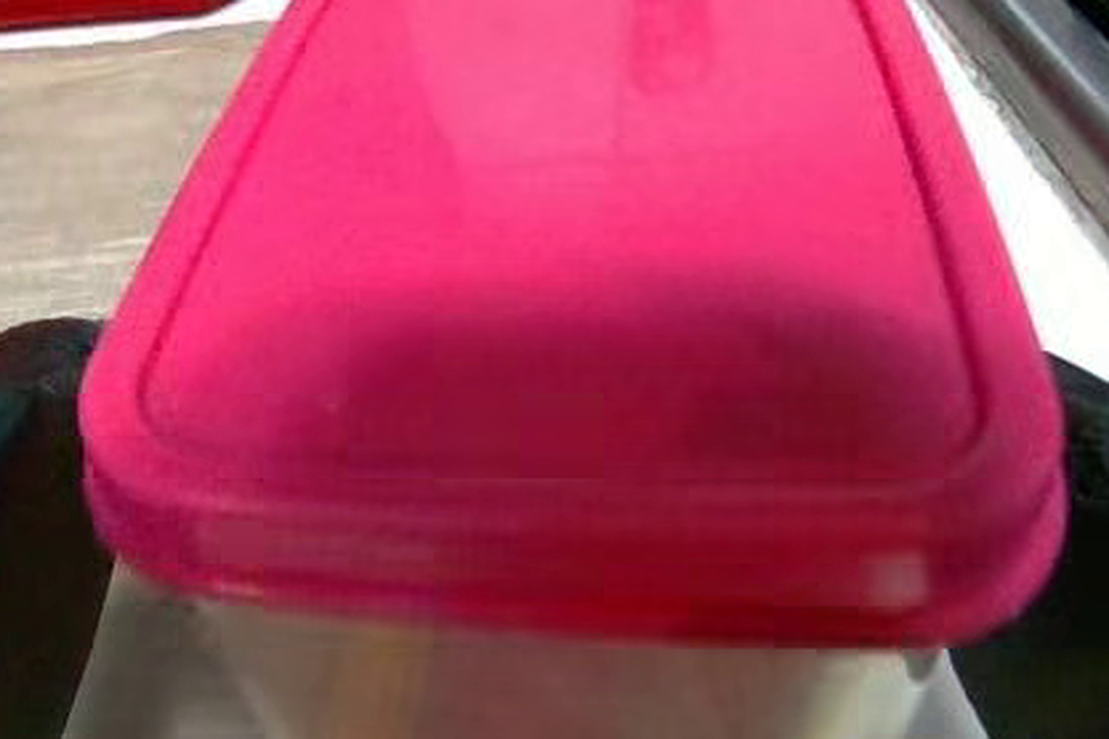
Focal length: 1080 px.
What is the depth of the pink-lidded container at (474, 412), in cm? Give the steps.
Physical size ≈ 5.6 cm
Endpoints: (83, 429), (1050, 389)
Apparent size = √((1050 - 83)² + (429 - 389)²) = 968 px
Distance = focal length × physical size / apparent size = 1080 × 5.6 / 968 = 6.2 cm
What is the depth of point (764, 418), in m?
0.062
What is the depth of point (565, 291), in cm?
7.2
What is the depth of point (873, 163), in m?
0.078
